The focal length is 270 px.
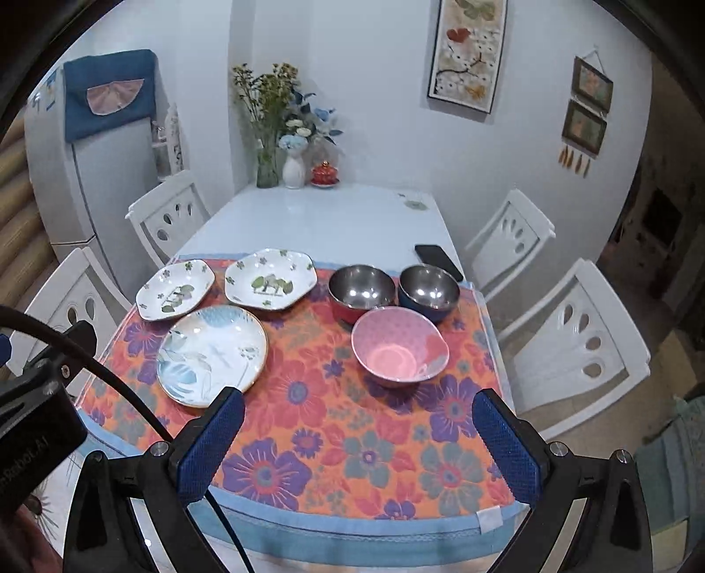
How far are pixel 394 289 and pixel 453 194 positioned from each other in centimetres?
81.2

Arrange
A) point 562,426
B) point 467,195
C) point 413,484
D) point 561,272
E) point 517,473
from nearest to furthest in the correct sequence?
point 517,473 < point 413,484 < point 562,426 < point 467,195 < point 561,272

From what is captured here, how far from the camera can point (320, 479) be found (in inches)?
11.60

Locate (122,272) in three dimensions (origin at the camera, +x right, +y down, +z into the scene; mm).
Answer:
(-1074, -190, 911)

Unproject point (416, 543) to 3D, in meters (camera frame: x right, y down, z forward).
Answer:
(0.076, 0.281, 0.237)

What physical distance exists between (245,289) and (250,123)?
31.11 inches

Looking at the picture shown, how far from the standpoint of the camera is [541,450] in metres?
0.063

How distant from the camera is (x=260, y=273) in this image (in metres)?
0.556

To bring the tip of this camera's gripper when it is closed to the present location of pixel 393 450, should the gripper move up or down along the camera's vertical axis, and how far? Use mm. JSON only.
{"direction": "down", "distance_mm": 146}

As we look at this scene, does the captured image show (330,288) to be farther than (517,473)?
Yes

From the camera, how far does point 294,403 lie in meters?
0.368

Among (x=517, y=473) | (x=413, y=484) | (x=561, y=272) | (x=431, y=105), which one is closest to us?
(x=517, y=473)

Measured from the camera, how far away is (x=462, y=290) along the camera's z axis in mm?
577

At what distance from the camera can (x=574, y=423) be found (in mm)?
400

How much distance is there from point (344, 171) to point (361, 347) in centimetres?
88.1

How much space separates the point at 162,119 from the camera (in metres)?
0.782

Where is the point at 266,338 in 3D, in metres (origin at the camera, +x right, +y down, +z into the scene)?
(-0.138, 0.040, 0.410)

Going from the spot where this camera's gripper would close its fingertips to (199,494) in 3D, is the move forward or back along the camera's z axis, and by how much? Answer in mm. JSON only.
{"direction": "back", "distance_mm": 66}

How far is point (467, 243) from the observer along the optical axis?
118.1 centimetres

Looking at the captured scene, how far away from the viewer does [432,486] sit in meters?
0.292

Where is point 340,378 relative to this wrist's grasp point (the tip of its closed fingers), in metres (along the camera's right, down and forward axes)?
(-0.022, 0.062, 0.275)

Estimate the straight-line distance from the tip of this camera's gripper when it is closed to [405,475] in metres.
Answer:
0.254

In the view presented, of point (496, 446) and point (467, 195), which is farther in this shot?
point (467, 195)

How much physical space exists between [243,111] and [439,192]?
34.29 inches

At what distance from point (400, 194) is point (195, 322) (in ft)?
2.890

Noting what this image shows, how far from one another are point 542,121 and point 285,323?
1235 mm

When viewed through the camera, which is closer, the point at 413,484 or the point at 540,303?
the point at 413,484
